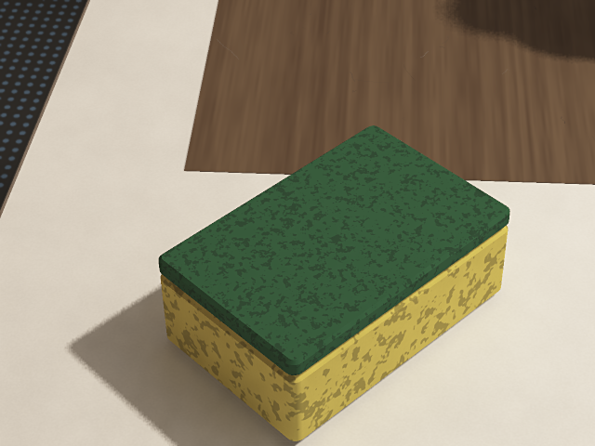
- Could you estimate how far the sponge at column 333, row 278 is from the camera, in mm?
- The sponge at column 333, row 278 sits about 380 millimeters away.
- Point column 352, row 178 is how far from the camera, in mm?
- Maybe 412 millimeters.
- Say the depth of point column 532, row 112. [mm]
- Somewhere near 490 millimeters.
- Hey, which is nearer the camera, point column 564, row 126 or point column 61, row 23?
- It looks like point column 564, row 126 is nearer.
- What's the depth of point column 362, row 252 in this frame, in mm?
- About 388 millimeters from the camera.
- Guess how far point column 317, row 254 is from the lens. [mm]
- Roughly 387 millimeters.
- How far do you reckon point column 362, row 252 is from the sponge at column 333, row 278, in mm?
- It comes to 13 millimeters.
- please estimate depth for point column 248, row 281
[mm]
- It's about 380 millimeters away.
